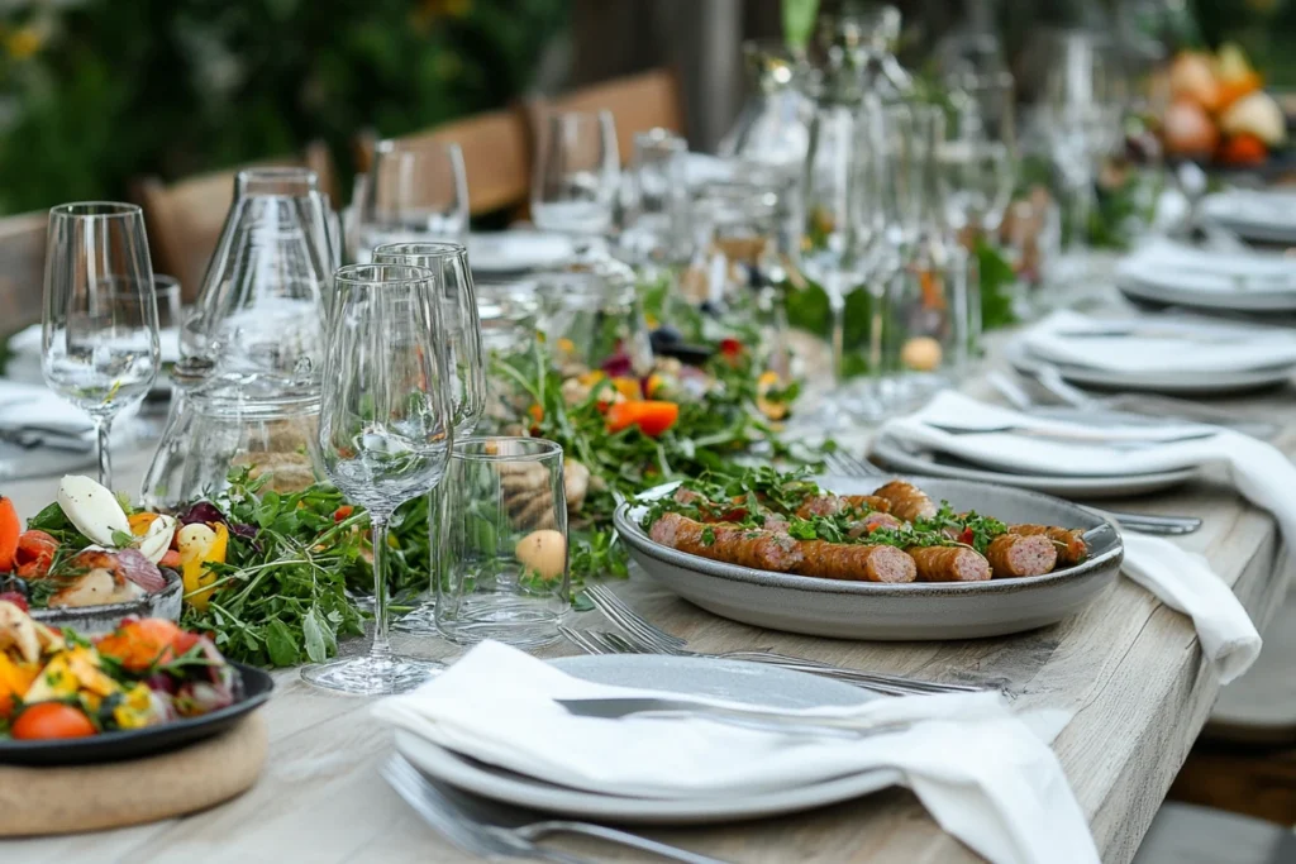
I'm curious how long the ceramic serving platter at pixel (878, 597) is. (Unit: feet) Roughly is fine. Return JSON.
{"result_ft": 1}
